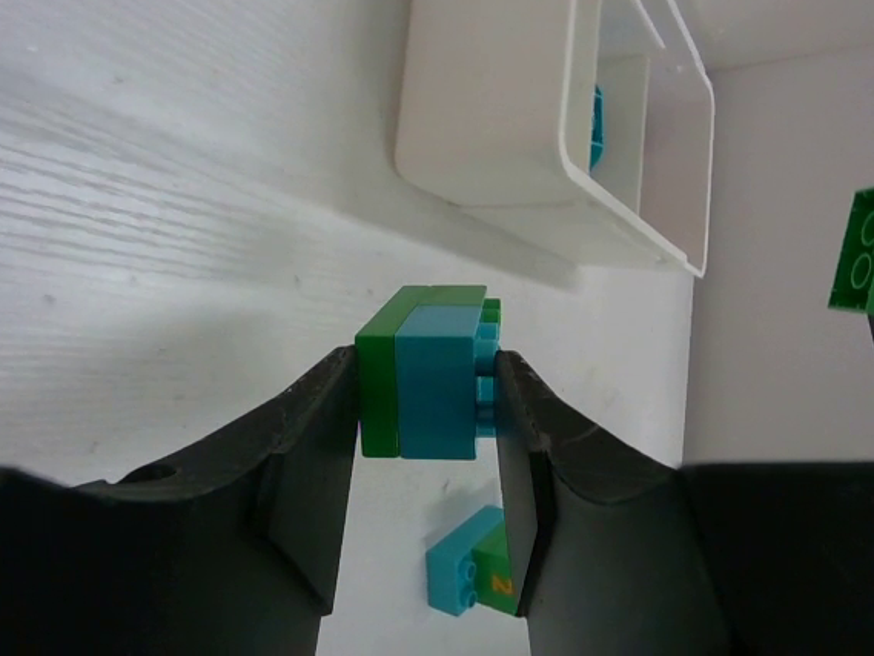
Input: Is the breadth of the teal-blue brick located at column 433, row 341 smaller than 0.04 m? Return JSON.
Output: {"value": true}
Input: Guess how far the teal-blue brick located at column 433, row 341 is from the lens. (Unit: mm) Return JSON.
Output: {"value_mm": 139}
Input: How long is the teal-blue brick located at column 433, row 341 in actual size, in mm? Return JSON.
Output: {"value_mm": 40}
